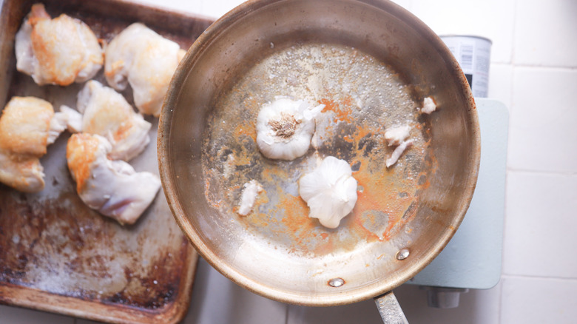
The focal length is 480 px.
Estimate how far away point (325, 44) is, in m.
0.459
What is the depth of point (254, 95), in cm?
45.9
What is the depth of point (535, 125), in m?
0.525
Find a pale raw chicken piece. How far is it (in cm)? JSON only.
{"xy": [109, 180], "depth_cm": 48.0}
